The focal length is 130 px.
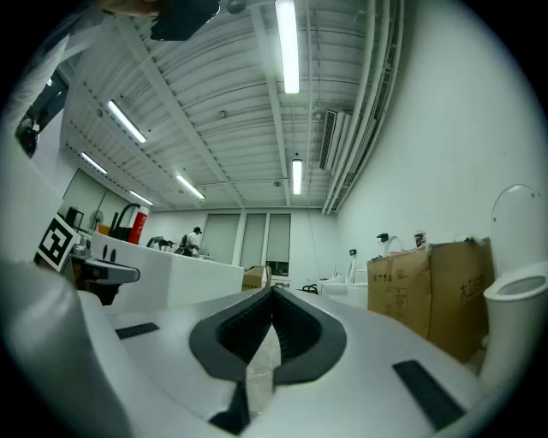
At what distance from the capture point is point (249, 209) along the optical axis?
4.491 m

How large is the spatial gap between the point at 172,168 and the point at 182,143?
1.090m

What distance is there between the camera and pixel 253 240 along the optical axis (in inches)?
162.20

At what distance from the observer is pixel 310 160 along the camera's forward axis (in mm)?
2642

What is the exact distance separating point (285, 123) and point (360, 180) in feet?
6.312

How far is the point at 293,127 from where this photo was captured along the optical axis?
1985 millimetres

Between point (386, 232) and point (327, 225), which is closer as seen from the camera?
point (386, 232)

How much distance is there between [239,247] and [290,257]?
1650 mm

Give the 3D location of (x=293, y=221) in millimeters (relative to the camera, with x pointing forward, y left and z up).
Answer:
(4118, -594, -17)

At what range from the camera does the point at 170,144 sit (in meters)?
2.175

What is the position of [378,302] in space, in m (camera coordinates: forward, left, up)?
(0.543, -0.595, -0.469)

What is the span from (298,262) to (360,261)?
69.06 inches

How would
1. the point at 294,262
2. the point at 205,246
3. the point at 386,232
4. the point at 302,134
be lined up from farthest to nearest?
the point at 205,246 > the point at 294,262 > the point at 302,134 > the point at 386,232

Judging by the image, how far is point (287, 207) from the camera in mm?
4211

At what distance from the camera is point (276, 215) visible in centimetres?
433.7

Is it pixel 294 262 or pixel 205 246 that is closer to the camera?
pixel 294 262

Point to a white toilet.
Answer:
(519,281)

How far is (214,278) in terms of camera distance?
58.1 centimetres
